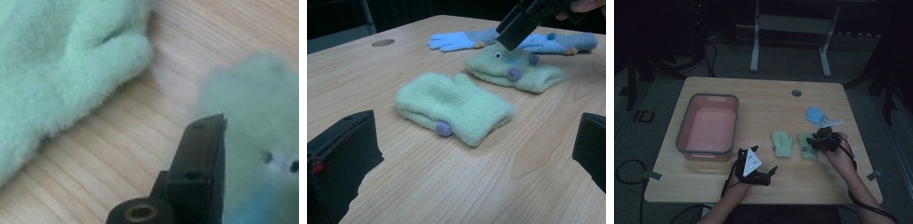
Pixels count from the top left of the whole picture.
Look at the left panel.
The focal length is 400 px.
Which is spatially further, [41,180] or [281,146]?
[41,180]

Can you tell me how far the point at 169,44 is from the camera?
176 mm

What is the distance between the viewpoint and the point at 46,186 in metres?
0.157

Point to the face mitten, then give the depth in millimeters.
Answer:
(268, 214), 103 millimeters

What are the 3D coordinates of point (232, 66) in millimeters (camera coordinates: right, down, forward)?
(35, -19, 166)

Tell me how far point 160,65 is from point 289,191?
87mm

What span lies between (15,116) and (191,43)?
75 millimetres

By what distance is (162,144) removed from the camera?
157 millimetres

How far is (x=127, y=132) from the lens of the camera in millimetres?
161

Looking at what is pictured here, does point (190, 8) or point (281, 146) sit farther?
point (190, 8)

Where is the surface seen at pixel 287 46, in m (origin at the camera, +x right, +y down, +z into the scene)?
(0.059, -0.029, 0.167)

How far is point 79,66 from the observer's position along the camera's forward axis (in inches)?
6.13

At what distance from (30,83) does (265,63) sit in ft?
0.295

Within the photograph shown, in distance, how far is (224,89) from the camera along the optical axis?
159 millimetres

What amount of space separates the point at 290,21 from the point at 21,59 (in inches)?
4.36

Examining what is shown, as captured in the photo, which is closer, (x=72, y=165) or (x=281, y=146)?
(x=281, y=146)

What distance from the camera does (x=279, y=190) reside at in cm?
10.5

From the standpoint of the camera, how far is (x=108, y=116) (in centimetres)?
16.5
